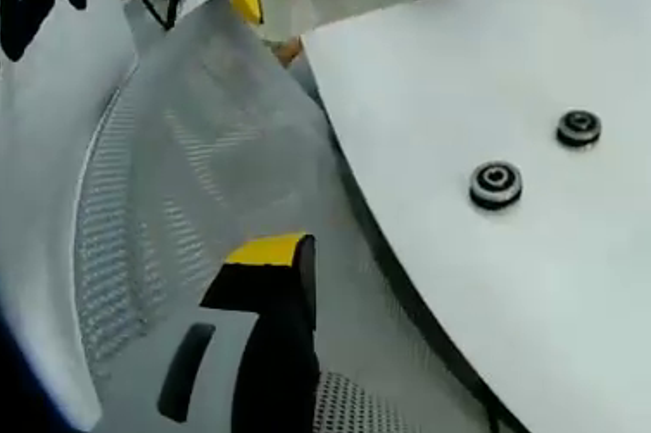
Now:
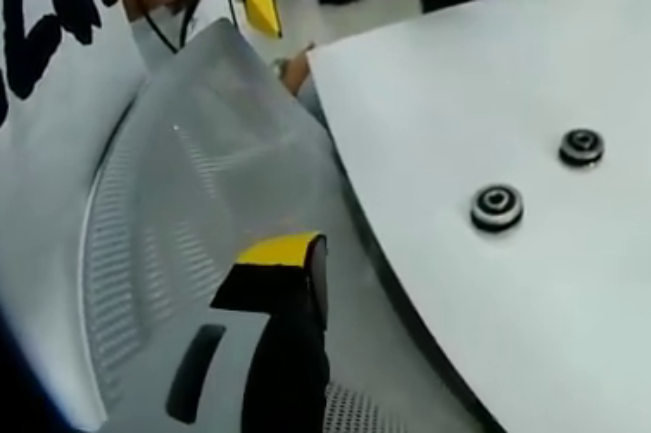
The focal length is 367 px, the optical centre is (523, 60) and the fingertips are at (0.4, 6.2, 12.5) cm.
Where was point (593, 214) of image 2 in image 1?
[591, 194]
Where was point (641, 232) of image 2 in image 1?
[639, 213]
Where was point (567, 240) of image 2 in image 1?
[566, 219]
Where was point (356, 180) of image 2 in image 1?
[354, 163]
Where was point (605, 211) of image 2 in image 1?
[602, 191]
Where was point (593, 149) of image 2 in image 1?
[590, 130]
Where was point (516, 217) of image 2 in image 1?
[515, 195]
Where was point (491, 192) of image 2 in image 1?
[490, 169]
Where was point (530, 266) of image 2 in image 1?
[529, 246]
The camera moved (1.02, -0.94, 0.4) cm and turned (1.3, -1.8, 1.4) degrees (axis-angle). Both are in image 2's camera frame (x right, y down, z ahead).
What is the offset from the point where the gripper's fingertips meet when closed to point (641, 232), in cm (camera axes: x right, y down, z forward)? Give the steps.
In image 1: (639, 213)
Lens distortion: too large to triangulate
Estimated depth ~ 26.0 cm
Right of the camera ~ 9.5 cm
Down from the camera ~ 13.8 cm
From the fingertips = (right, down, depth) - fingertips = (9.5, 13.8, 26.0) - (0.4, 6.2, 12.5) = (9.1, 7.6, 13.5) cm
Is that point where the fingertips would close? no
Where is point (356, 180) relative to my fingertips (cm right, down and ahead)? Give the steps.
In image 1: (354, 163)
Lens distortion: too large to triangulate
Estimated depth ~ 31.9 cm
Right of the camera ~ -16.3 cm
Down from the camera ~ 11.8 cm
From the fingertips = (right, down, depth) - fingertips = (-16.3, 11.8, 31.9) - (0.4, 6.2, 12.5) = (-16.7, 5.6, 19.4) cm
Is that point where the fingertips would close? no
